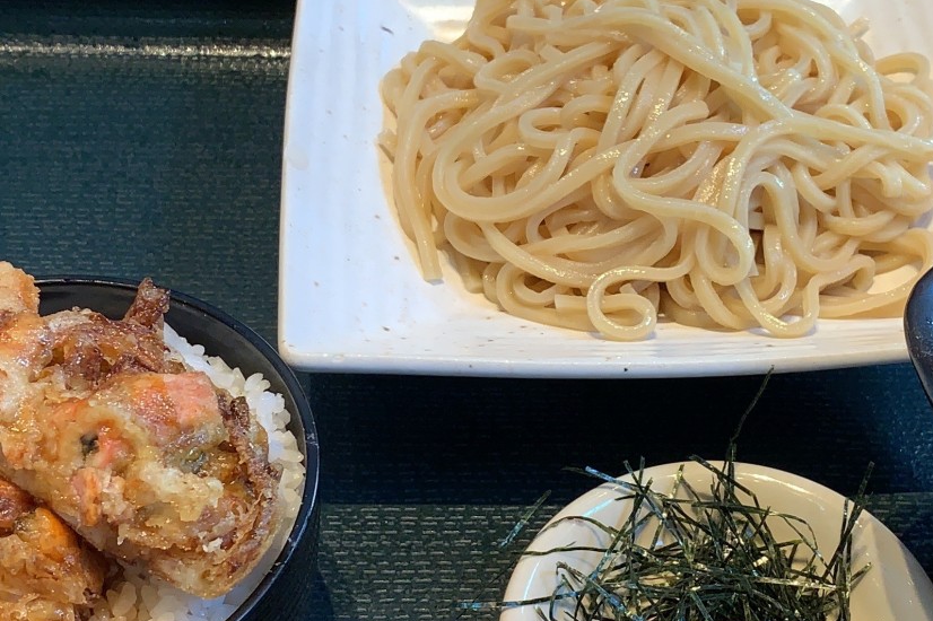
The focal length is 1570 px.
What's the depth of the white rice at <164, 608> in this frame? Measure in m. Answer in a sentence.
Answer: The white rice at <164, 608> lies at roughly 0.337 m from the camera.
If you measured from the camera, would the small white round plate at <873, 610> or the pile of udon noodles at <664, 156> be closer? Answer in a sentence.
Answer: Comparing how far the small white round plate at <873, 610> and the pile of udon noodles at <664, 156> are from the camera, the nearer is the small white round plate.
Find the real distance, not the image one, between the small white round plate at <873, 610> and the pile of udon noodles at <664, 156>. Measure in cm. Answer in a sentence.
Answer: The direct distance between the small white round plate at <873, 610> and the pile of udon noodles at <664, 156> works out to 16.2 cm.
